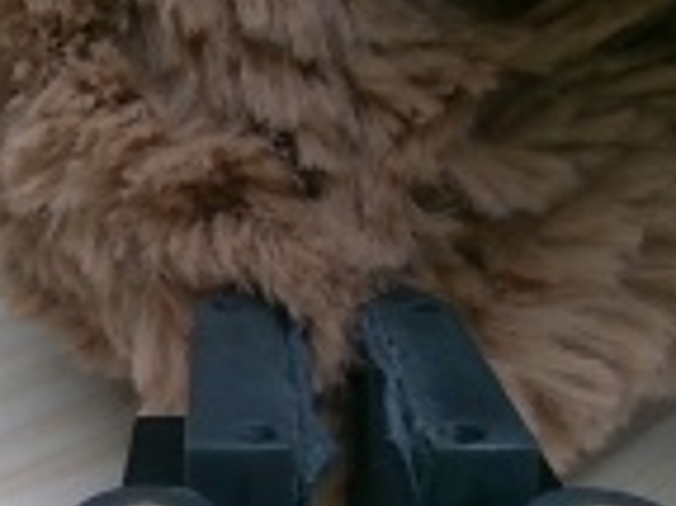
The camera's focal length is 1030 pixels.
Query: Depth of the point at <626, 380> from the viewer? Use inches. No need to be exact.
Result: 5 inches
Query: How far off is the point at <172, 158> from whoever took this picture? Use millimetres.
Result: 98 millimetres
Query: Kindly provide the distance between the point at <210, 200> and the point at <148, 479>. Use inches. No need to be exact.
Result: 1 inch
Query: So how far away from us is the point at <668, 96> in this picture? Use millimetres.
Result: 106 millimetres
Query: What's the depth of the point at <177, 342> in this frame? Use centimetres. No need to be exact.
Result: 11 centimetres
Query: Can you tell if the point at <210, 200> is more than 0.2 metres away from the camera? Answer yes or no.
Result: no
